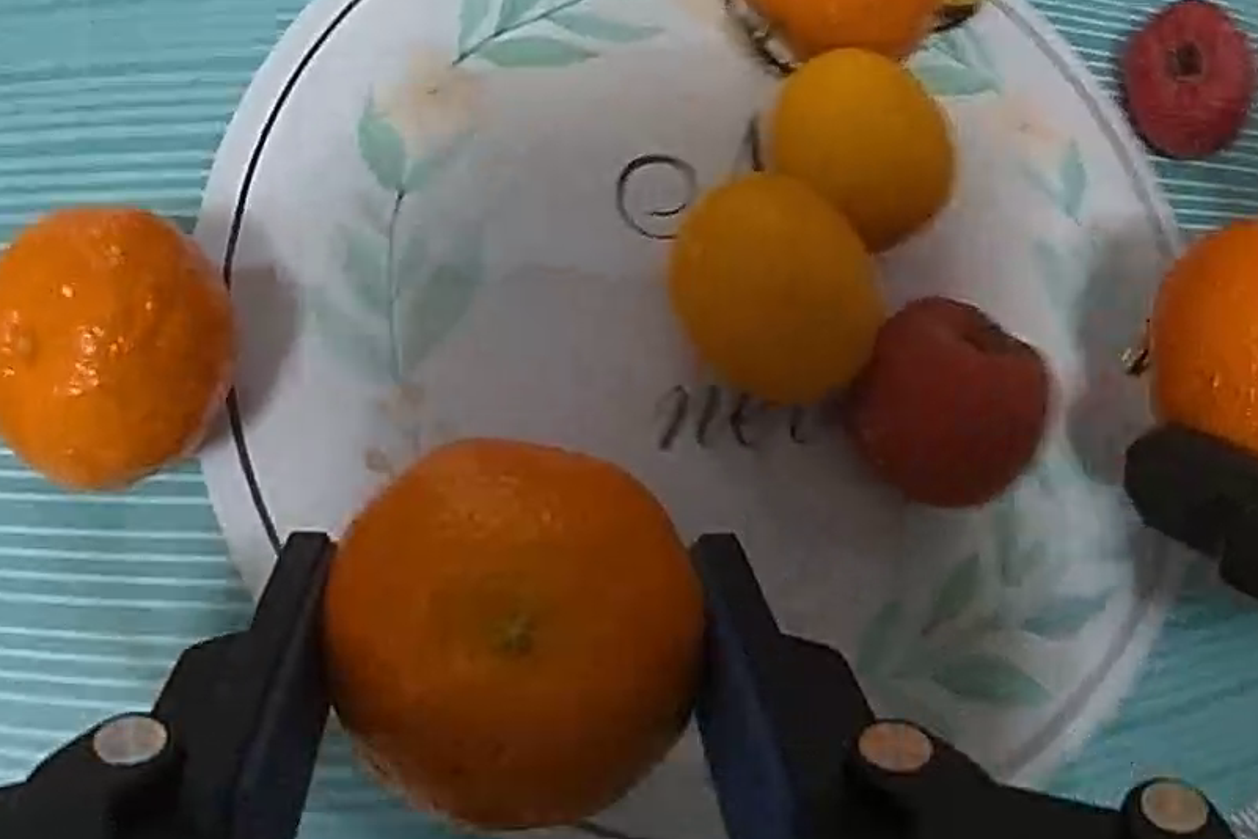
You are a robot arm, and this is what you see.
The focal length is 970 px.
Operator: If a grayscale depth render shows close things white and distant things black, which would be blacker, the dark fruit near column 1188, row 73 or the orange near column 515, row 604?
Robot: the dark fruit
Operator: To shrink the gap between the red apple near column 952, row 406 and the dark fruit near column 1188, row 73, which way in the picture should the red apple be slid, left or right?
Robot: right
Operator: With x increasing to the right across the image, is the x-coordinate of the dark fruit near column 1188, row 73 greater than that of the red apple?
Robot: yes
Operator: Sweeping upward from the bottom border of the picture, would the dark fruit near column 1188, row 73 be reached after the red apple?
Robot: yes
